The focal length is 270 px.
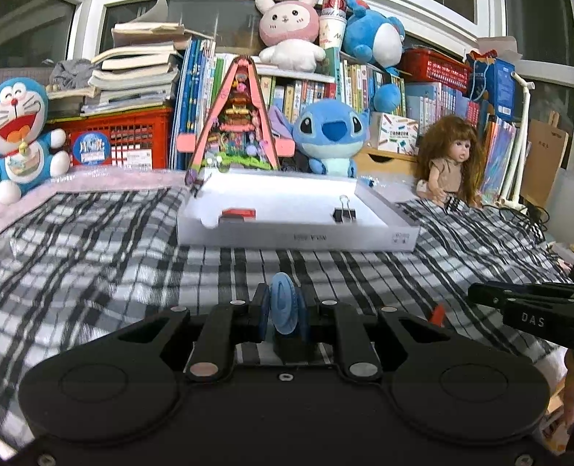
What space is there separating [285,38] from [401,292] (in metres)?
0.644

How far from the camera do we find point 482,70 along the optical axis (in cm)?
58.8

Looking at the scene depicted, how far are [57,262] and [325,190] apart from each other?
1.479 feet

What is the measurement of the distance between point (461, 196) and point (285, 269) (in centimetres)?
55.0

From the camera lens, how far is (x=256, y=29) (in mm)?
679

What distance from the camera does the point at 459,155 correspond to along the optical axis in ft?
1.757

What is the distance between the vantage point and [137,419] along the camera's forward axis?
39 millimetres

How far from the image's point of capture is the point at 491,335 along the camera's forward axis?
20.3cm

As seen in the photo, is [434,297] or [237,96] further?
[237,96]

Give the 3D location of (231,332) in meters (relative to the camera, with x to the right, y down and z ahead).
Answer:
(-0.017, 0.031, 0.080)

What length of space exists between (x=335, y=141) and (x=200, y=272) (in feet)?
1.169

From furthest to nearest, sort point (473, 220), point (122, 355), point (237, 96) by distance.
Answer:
point (473, 220) → point (237, 96) → point (122, 355)

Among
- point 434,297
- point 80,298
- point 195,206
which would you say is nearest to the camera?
point 80,298

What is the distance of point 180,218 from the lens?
0.270 metres

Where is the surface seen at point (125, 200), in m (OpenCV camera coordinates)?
(-0.254, -0.050, 0.371)

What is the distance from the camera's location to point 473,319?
0.225 m

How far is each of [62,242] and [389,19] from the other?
932 millimetres

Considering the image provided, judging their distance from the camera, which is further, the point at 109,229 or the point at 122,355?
the point at 109,229

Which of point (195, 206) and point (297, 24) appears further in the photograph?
point (297, 24)

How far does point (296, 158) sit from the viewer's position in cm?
58.5

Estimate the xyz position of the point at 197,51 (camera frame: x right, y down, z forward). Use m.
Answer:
(-0.184, -0.371, 0.446)

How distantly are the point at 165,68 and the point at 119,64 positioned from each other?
0.107 metres

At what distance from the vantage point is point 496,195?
69.5 cm
